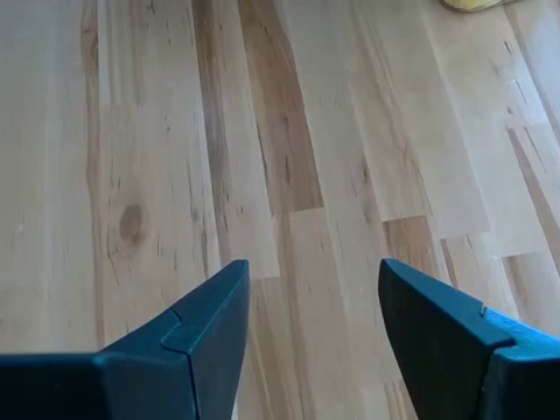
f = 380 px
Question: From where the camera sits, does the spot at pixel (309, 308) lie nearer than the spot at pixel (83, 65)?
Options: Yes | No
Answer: Yes

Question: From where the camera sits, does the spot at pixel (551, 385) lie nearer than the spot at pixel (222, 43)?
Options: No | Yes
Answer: Yes

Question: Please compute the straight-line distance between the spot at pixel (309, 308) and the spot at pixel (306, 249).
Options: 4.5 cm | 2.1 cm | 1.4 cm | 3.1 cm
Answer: 4.5 cm

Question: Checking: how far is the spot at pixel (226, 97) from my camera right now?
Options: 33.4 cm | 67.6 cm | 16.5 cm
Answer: 33.4 cm

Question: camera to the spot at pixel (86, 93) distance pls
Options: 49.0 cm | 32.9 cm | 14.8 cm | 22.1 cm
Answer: 32.9 cm

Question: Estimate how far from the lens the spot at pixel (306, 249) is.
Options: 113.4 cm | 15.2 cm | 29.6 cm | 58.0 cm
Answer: 29.6 cm

